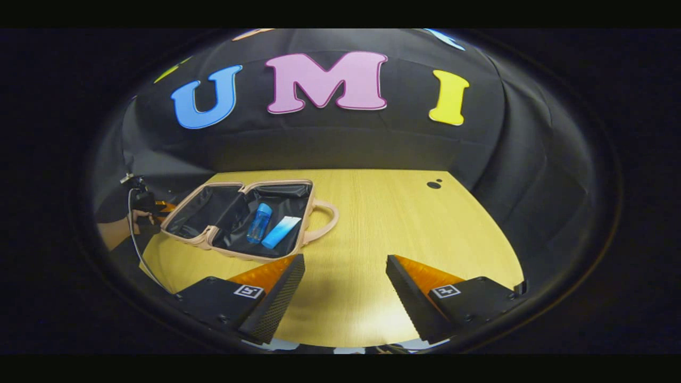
Input: Give me the depth of the worktop at (404, 224). (in cm)
Output: 39.8 centimetres
Input: Would you say the spot at (366, 201) sits under 36 centimetres away from the camera? Yes or no?
Output: no
Input: How distant is the open suitcase at (213, 242) from the worktop at (404, 224), in cm?
Output: 50.5 centimetres
Input: Which is nearer in depth, the open suitcase at (213, 242) or the spot at (251, 171)?
Output: the open suitcase at (213, 242)
